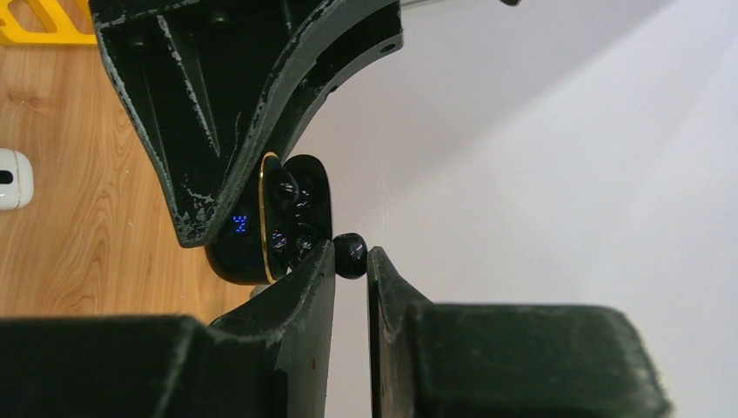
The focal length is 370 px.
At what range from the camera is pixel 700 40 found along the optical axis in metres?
0.566

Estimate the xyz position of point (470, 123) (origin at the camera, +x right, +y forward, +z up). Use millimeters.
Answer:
(184, 655, 147)

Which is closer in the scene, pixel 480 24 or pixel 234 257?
pixel 234 257

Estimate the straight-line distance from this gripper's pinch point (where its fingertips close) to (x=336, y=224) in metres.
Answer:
0.548

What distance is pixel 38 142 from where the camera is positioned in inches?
14.43

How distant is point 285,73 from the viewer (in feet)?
0.401

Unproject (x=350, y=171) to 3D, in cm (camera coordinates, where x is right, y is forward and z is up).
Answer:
(-2.8, 70.9, 6.8)

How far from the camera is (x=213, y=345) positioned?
42 mm

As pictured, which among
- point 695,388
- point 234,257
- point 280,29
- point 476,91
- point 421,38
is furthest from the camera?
point 421,38

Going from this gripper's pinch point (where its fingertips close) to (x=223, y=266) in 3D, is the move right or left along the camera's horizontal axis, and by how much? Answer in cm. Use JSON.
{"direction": "left", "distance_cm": 5.0}

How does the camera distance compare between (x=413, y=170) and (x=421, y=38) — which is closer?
(x=413, y=170)

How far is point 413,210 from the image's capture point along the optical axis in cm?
65.4

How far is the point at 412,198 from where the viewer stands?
2.163 feet

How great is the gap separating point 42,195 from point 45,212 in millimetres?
17

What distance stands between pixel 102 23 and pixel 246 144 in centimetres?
5.8

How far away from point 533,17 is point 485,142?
0.243 metres

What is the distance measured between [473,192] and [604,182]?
0.637ft

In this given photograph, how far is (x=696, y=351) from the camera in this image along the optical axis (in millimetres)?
491

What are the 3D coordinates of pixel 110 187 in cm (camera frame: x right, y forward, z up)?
(-29.8, 43.3, 2.2)

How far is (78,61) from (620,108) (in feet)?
2.430

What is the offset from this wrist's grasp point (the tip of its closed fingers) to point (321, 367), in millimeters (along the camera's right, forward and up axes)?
(-7, -39, -30)

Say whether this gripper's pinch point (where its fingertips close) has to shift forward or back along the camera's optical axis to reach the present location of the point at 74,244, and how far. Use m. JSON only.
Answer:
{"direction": "forward", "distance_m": 0.240}

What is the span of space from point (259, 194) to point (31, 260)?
35.2 centimetres

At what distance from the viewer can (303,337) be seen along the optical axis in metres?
0.079

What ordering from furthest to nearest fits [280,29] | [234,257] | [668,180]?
[668,180] > [234,257] > [280,29]

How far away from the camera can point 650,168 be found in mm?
552

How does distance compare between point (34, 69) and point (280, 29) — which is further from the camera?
point (34, 69)
